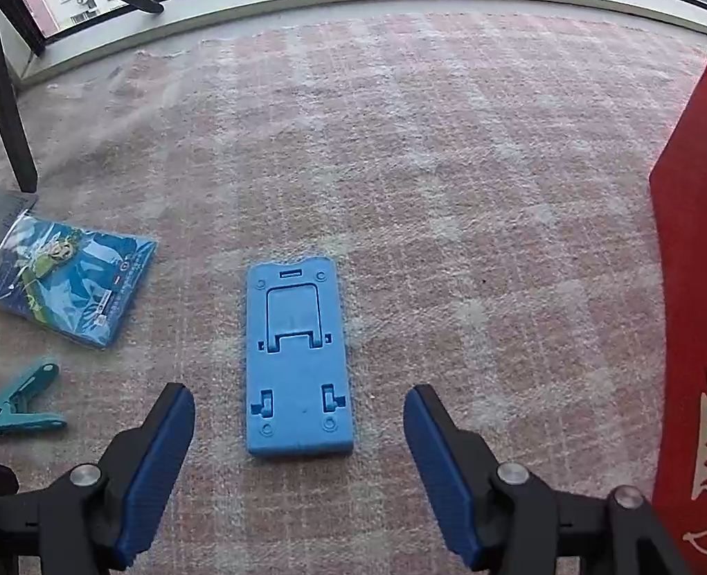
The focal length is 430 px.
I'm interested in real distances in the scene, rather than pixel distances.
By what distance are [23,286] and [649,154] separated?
357 millimetres

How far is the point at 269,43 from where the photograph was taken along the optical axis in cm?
25.9

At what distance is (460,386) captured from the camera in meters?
0.150

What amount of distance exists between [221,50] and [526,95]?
0.207 meters

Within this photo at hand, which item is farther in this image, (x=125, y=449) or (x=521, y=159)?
(x=521, y=159)

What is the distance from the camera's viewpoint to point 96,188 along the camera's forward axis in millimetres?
204

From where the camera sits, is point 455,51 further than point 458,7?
No

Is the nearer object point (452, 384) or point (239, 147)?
point (452, 384)

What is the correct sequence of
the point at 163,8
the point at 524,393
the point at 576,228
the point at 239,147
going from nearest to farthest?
the point at 524,393
the point at 576,228
the point at 239,147
the point at 163,8

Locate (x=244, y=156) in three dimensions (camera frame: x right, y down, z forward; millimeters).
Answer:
(-55, -68, 207)

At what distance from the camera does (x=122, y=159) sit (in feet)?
0.697

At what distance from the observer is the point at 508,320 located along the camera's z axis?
161 millimetres

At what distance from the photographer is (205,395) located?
151 mm

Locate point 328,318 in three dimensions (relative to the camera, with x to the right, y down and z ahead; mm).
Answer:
(-9, 11, 158)

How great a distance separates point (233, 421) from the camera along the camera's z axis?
146mm

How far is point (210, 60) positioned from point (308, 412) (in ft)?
0.798

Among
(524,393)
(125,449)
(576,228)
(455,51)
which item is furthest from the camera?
(455,51)

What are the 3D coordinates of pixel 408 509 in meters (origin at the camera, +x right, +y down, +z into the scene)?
(0.020, 0.075, 0.130)

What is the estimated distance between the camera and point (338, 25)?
0.267 meters

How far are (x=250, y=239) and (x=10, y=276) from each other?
0.444 ft

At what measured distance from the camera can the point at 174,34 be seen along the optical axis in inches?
10.94

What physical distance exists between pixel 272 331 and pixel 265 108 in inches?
5.45

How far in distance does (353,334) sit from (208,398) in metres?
0.060
